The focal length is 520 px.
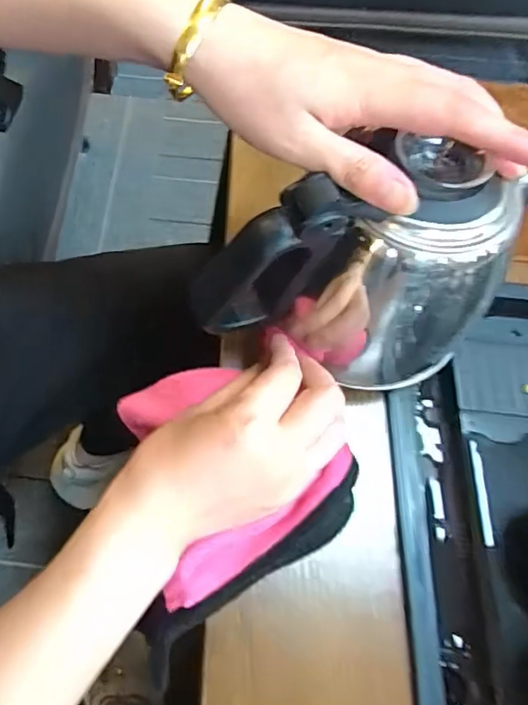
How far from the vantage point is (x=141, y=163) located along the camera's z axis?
3.378 feet

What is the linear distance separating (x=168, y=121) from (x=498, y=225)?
3.311 ft

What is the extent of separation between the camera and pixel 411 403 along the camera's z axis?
1.234ft

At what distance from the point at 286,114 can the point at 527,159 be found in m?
0.097

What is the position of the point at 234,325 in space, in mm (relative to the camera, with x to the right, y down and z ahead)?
(-21, -19, 312)

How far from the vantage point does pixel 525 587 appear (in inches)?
14.59

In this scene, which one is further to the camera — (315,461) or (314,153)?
(315,461)

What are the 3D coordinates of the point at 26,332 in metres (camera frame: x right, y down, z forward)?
(-0.198, -0.017, 0.404)

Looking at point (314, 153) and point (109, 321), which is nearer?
point (314, 153)

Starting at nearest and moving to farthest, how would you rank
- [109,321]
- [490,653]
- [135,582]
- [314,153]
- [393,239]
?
[314,153] → [393,239] → [135,582] → [490,653] → [109,321]

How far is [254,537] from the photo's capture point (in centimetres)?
30.7

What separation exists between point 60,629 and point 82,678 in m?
0.026

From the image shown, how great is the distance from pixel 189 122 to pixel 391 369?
942 millimetres

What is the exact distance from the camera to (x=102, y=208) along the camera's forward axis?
98.7 cm

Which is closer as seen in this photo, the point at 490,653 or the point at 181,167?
the point at 490,653

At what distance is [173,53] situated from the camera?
0.210m

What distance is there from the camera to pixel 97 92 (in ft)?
3.506

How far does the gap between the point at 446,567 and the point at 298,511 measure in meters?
0.126

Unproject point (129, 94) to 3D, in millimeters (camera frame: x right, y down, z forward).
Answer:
(-314, -601, 1094)

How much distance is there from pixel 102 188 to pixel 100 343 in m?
0.693

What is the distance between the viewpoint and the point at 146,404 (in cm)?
34.8

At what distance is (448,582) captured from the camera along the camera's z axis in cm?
38.0

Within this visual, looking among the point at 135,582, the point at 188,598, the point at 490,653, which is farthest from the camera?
the point at 490,653
